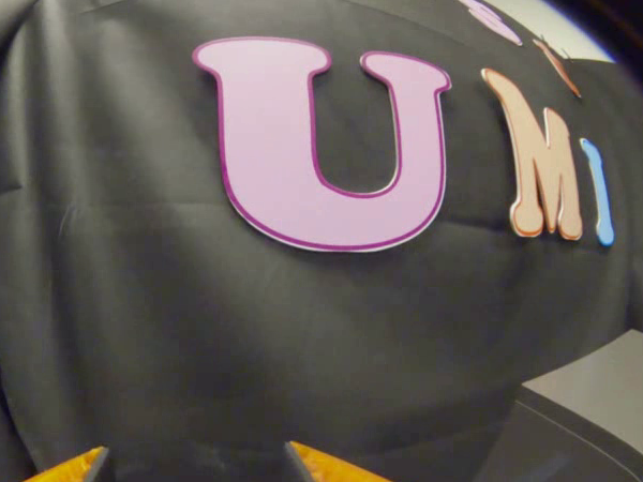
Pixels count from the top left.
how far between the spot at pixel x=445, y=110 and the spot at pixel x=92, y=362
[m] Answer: Best guess: 0.568 m.
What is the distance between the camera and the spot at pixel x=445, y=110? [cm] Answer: 43.8 cm, roughly.
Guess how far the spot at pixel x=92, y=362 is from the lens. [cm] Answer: It's about 28.6 cm away.
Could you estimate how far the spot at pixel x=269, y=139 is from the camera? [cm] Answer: I'd say 36.5 cm.
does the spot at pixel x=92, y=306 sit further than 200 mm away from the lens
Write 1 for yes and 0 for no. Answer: 1
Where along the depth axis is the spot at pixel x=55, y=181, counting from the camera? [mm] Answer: It's roughly 278 mm from the lens.
